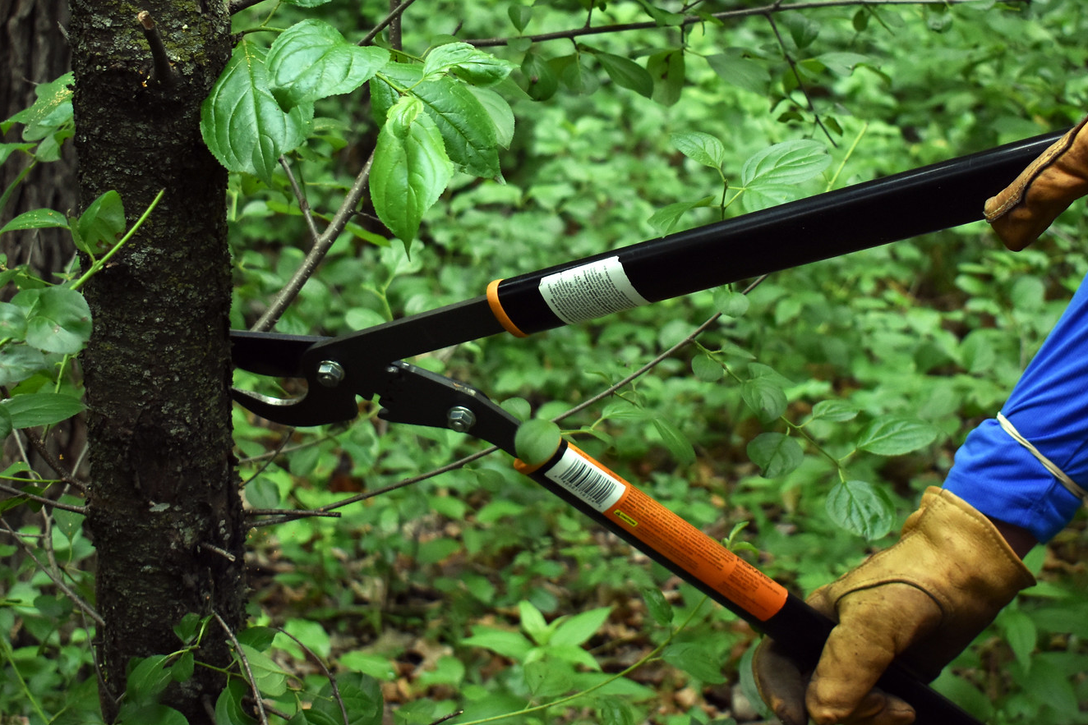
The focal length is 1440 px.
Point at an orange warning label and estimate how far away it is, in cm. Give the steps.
Position in the image: (675, 539)
Opposite edges: (561, 461), (776, 609)
Span in the image = √((776 - 561)² + (609 - 461)²) = 261 px
Real span ≈ 14.7 cm
Depth = focal length × real span / span in the image = 1440 × 14.7 / 261 = 81.1 cm
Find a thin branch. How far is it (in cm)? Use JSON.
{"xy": [807, 7], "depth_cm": 92.0}
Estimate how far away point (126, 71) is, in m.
0.663
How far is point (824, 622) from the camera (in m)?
0.840
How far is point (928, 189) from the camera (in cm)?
70.7
